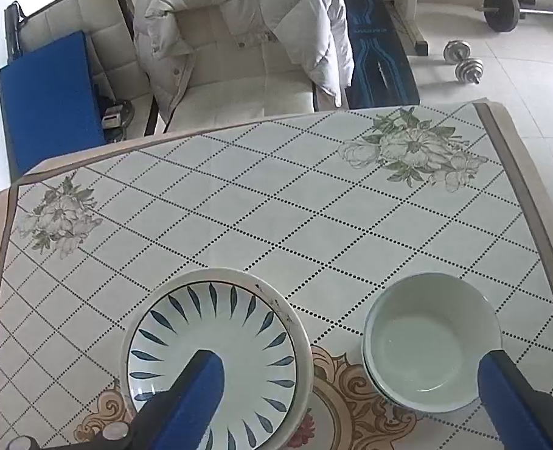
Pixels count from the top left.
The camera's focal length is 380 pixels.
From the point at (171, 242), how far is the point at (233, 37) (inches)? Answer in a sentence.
A string stretched from the point at (171, 242) to the point at (233, 37) would measure 27.5in.

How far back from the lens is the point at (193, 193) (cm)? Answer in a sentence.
The camera sees the point at (193, 193) at a depth of 47.4cm.

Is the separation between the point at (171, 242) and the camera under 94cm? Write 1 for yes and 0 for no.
1

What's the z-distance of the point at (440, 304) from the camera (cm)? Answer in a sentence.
The distance between the lens and the point at (440, 304) is 29.8cm.

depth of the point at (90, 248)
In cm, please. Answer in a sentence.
Looking through the camera, the point at (90, 248) is about 46.6cm away.

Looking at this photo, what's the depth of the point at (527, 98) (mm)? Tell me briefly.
From the lens, the point at (527, 98) is about 1372mm away.

